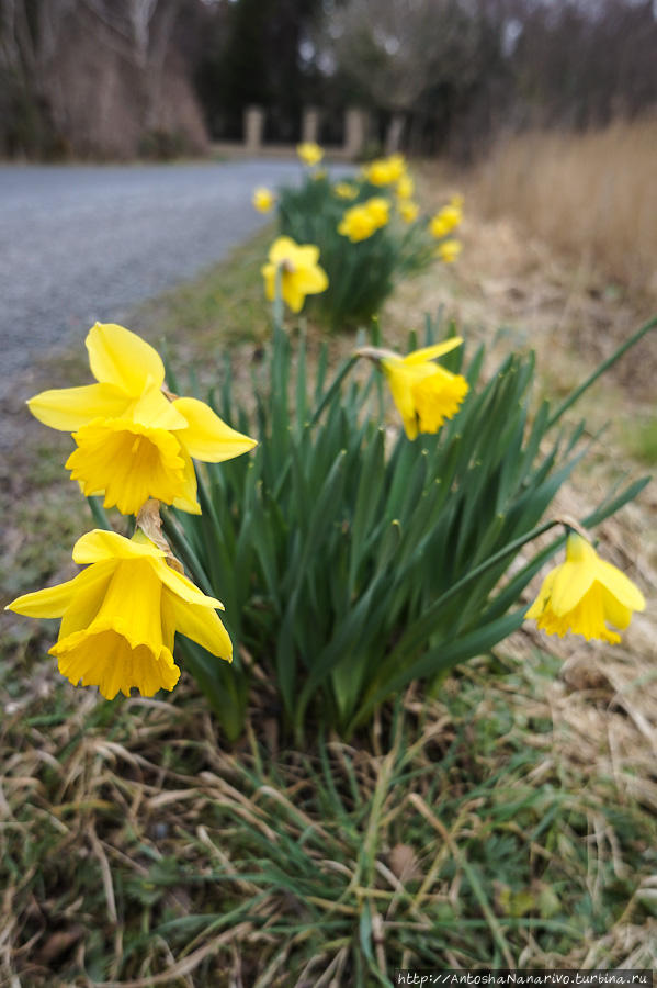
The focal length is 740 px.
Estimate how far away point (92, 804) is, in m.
0.45
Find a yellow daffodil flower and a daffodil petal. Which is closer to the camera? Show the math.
Yellow daffodil flower: at (135, 426), depth ≈ 28.2 cm
Daffodil petal: at (77, 405), depth ≈ 31.2 cm
Compare the depths: 28.2 < 31.2
Closer: yellow daffodil flower
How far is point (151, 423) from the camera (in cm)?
28.6
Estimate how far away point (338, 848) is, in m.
0.44
